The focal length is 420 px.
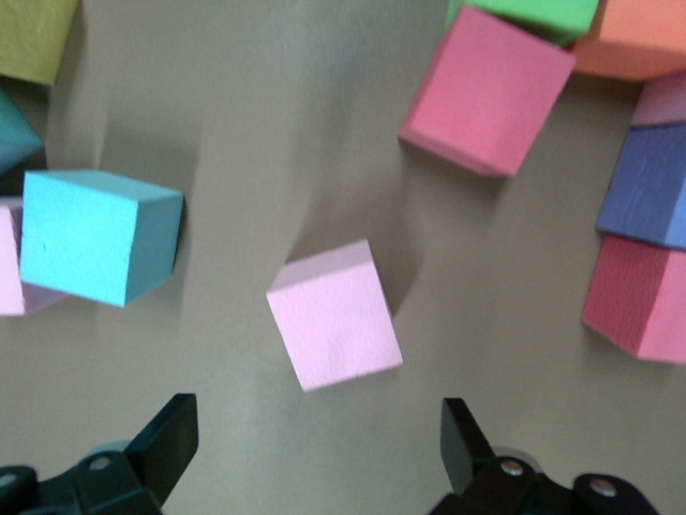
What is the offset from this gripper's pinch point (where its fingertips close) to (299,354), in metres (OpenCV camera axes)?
(-0.015, -0.012, 0.062)

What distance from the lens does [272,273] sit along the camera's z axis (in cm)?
28.1

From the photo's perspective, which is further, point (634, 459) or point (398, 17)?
point (634, 459)

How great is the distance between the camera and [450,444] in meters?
0.136

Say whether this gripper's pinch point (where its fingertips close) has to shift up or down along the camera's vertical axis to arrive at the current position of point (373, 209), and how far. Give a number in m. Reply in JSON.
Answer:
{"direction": "up", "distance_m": 0.096}

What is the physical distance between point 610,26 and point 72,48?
11.65 inches

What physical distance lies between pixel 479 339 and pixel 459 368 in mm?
26

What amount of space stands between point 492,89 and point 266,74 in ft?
0.443

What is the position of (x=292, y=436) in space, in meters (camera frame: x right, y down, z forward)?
(-0.041, 0.130, 0.311)

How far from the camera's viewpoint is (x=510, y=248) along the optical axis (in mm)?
272

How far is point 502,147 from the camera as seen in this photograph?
0.200 meters

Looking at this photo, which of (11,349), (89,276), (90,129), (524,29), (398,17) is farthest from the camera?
(11,349)

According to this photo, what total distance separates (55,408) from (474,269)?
0.325m

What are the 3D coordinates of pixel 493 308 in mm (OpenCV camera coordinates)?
(100, 31, 282)

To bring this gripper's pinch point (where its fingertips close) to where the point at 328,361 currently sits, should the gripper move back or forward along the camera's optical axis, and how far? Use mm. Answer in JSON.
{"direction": "forward", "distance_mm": 63}

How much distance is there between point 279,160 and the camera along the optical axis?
0.264 m

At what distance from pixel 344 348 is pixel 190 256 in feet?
0.422

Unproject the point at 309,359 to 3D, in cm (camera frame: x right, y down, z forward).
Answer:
(-2.0, 5.3, 22.7)

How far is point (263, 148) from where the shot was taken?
263 mm

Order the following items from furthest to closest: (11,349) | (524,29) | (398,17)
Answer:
(11,349)
(398,17)
(524,29)

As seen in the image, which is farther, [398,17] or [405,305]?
[405,305]

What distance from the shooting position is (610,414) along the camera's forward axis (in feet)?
0.979

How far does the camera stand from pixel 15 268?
0.223 m

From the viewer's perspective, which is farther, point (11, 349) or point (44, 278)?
point (11, 349)

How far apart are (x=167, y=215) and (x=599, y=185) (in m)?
0.271

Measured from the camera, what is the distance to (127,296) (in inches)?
8.95

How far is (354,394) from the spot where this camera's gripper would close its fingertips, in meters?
0.142
